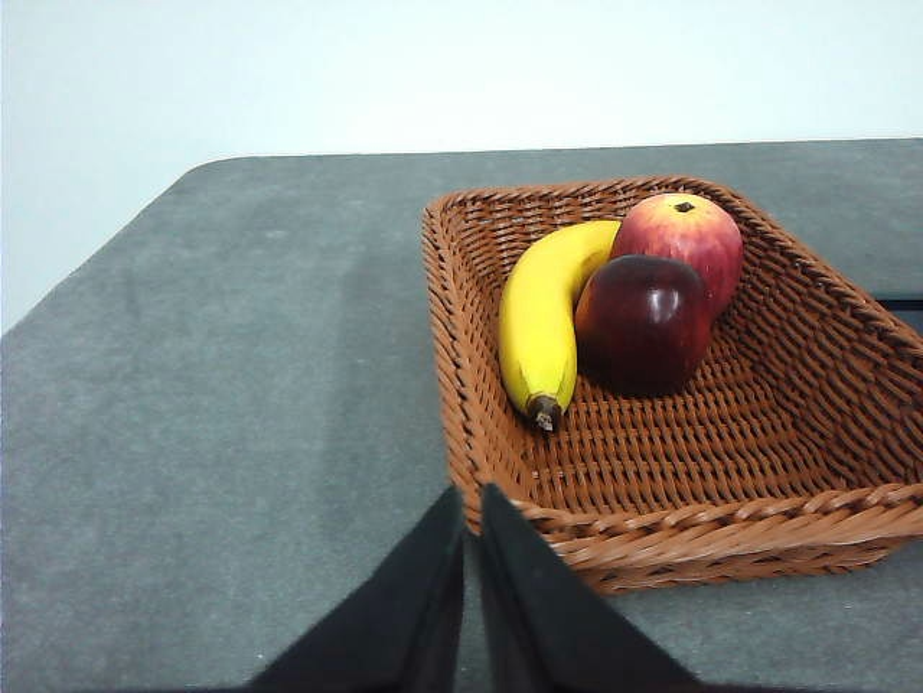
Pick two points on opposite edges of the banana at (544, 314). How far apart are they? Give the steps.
Physical size: about 3.9 cm
Endpoints: (500, 302), (573, 323)
Size in the image = sqrt((573 - 500)^2 + (323 - 302)^2) = 76 px
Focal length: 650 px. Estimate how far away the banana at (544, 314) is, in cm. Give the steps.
Distance from the camera = focal length * physical size / size in the image = 650 * 3.9 / 76 = 33.4 cm
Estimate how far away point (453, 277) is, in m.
0.327
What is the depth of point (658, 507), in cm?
26.7
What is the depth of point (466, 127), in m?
0.712
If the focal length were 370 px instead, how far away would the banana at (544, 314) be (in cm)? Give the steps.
Distance from the camera = focal length * physical size / size in the image = 370 * 3.9 / 76 = 19.0 cm
